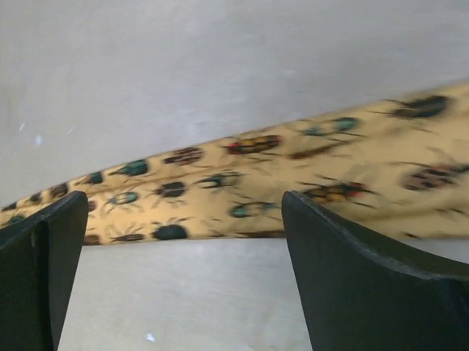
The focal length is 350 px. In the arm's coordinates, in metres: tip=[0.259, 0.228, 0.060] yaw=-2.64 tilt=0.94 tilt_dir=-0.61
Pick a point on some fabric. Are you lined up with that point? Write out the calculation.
Fabric: pixel (409, 162)
Going straight down, the gripper lands at: (225, 185)
Error right in the picture ≈ 0.082 m
Error up in the picture ≈ 0.016 m
Picture right, in the arm's axes = (cos(yaw), sin(yaw)) = (cos(-2.64), sin(-2.64)) = (-0.877, -0.481)
Picture up, in the arm's axes = (-sin(yaw), cos(yaw)) = (0.481, -0.877)
Move = error right × picture right + error up × picture up = 0.082 × (-0.877, -0.481) + 0.016 × (0.481, -0.877) = (-0.064, -0.053) m
Goal = tip + move = (0.259, 0.228) + (-0.064, -0.053) = (0.195, 0.175) m
Distance to move = √((-0.064)² + (-0.053)²) = 0.083 m
Lined up (within 0.02 m)? 0.083 ≥ 0.02, so no
